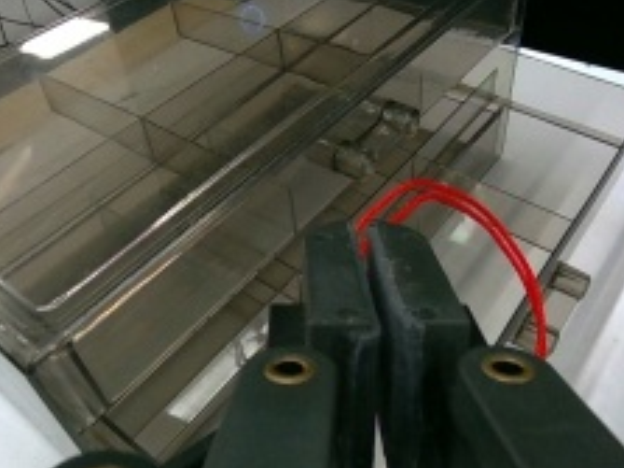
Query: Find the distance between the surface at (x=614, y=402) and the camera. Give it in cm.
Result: around 22.0 centimeters
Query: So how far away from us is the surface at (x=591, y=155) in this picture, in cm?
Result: around 27.8 centimeters
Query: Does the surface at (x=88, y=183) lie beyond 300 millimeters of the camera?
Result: no
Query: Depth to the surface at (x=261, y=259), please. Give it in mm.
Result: around 175 millimeters
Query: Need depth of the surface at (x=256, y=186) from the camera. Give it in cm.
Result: around 16.0 centimeters
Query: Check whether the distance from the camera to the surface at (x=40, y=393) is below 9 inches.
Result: yes
